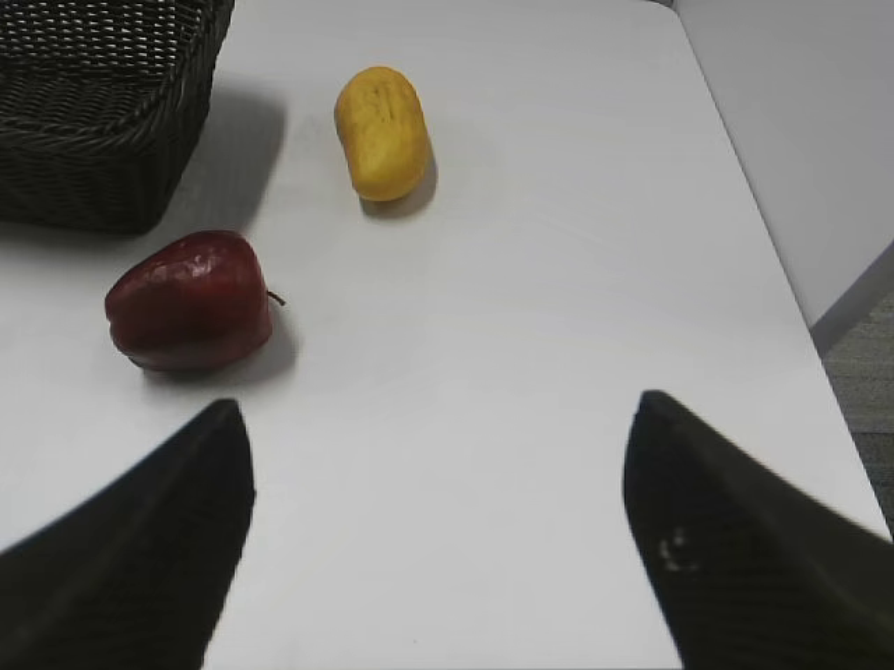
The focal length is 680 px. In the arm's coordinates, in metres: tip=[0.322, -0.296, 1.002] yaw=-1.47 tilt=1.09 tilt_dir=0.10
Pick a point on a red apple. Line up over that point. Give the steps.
Red apple: pixel (189, 299)
Where the gripper would land: below the picture
Error right in the picture ≈ -0.117 m
Error up in the picture ≈ 0.156 m
Picture right, in the arm's axes = (cos(yaw), sin(yaw)) = (cos(-1.47), sin(-1.47)) = (0.101, -0.995)
Picture up, in the arm's axes = (-sin(yaw), cos(yaw)) = (0.995, 0.101)
Move = error right · picture right + error up · picture up = -0.117 · (0.101, -0.995) + 0.156 · (0.995, 0.101) = (0.143, 0.132) m
New position = tip + move = (0.322, -0.296) + (0.143, 0.132) = (0.465, -0.164) m
Distance to move = √(0.143² + 0.132²) = 0.195 m
Lined up to begin with (within 0.02 m)? 0.195 ≥ 0.02, so no
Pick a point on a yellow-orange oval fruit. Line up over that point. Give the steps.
Yellow-orange oval fruit: pixel (380, 133)
Where the gripper would land: below the picture
Error right in the picture ≈ -0.032 m
Error up in the picture ≈ 0.307 m
Picture right, in the arm's axes = (cos(yaw), sin(yaw)) = (cos(-1.47), sin(-1.47)) = (0.101, -0.995)
Picture up, in the arm's axes = (-sin(yaw), cos(yaw)) = (0.995, 0.101)
Move = error right · picture right + error up · picture up = -0.032 · (0.101, -0.995) + 0.307 · (0.995, 0.101) = (0.302, 0.063) m
New position = tip + move = (0.322, -0.296) + (0.302, 0.063) = (0.624, -0.233) m
Distance to move = √(0.302² + 0.063²) = 0.309 m
Lined up to begin with (within 0.02 m)? 0.309 ≥ 0.02, so no
